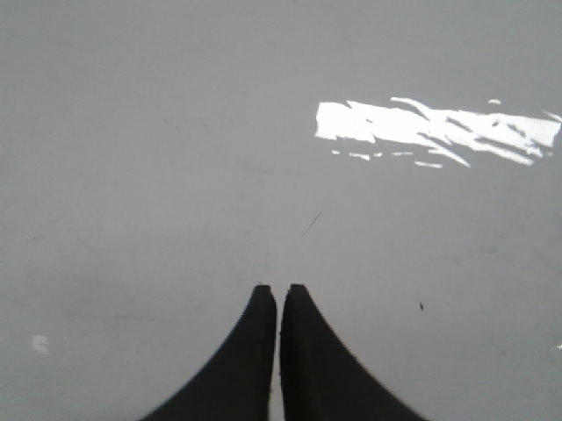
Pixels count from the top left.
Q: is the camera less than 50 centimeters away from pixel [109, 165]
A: Yep
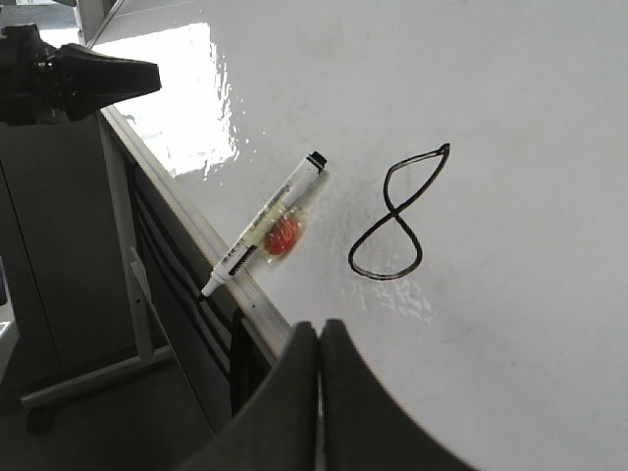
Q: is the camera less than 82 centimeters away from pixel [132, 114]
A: Yep
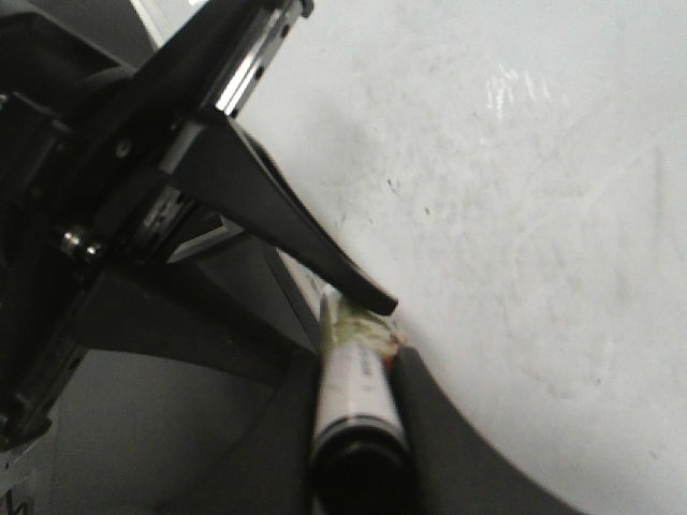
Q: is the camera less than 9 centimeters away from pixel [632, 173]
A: Nope
